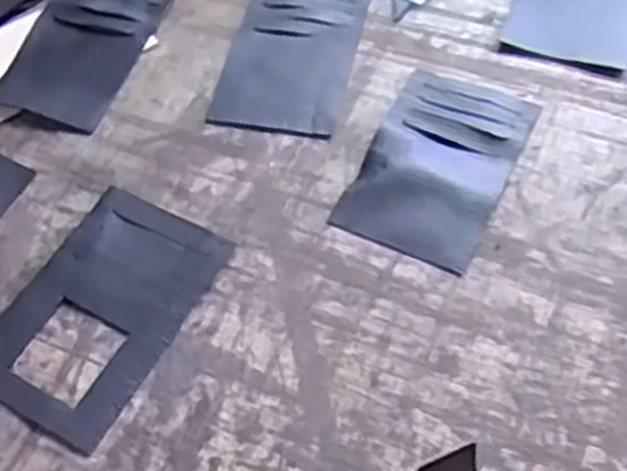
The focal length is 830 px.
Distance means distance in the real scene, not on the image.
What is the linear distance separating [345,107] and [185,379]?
0.20 meters

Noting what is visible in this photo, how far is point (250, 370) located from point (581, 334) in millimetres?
166

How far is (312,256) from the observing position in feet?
1.47

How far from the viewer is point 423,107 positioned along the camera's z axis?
1.644ft

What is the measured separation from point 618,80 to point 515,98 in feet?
0.21

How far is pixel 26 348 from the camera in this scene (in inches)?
16.79

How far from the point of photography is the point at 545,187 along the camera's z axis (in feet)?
1.52

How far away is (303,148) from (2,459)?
0.773 feet

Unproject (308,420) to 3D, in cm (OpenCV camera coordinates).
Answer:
(-0.3, 8.9, 39.6)

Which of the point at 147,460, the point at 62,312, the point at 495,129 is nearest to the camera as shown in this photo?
the point at 147,460

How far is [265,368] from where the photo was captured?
0.41m

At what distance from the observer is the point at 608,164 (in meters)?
0.47

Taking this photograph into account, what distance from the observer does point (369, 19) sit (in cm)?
54.9

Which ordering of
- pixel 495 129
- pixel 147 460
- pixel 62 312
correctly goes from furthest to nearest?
1. pixel 495 129
2. pixel 62 312
3. pixel 147 460

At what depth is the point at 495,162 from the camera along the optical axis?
0.47 metres

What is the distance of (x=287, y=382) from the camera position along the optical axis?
407mm

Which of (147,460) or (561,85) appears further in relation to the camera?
(561,85)

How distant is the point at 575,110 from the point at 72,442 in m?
0.34

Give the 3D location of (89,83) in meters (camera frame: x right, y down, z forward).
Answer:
(-0.143, -0.097, 0.529)

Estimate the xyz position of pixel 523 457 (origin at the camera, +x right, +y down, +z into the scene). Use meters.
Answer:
(0.097, 0.102, 0.380)

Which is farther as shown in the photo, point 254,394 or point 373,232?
point 373,232

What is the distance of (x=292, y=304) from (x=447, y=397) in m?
0.09
